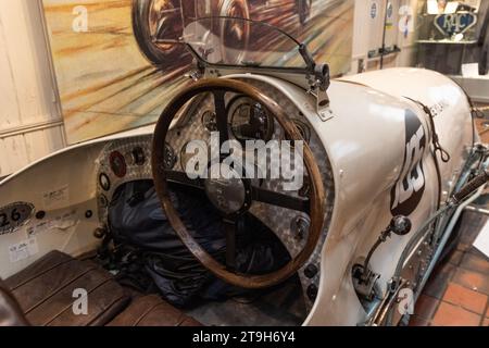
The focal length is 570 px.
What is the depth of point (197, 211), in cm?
139.4
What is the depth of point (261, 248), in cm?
136.4
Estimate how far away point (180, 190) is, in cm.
142.2
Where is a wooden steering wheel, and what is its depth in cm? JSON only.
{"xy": [247, 189], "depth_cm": 113.1}
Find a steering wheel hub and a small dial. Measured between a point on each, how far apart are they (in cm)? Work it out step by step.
Steering wheel hub: at (228, 191), depth: about 114.8 cm
Small dial: at (249, 120), depth: about 115.3 cm
Offset in the image plane: about 15.2 cm
Depth offset = 115.3 - 114.8 = 0.5 cm
Distance = sqrt(offset in the image plane^2 + depth offset^2) = sqrt(15.2^2 + 0.5^2) = 15.2 cm
